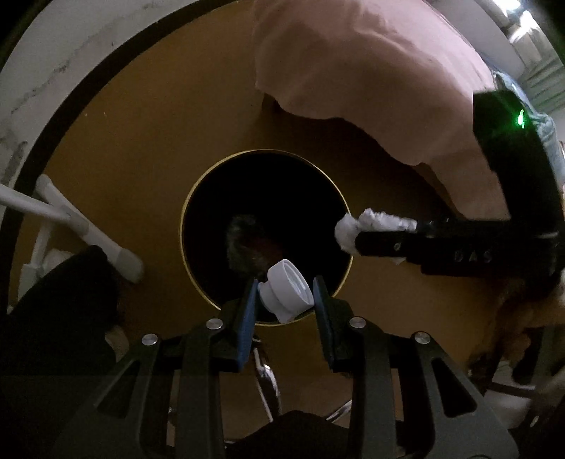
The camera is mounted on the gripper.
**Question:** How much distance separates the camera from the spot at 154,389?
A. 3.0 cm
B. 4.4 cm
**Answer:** B

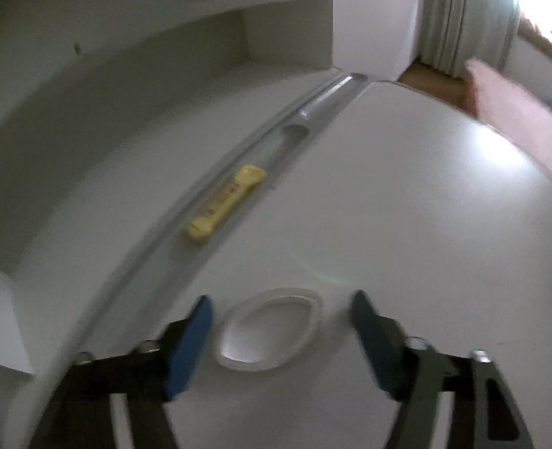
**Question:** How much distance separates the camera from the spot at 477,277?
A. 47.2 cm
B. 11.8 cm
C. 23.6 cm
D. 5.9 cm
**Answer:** B

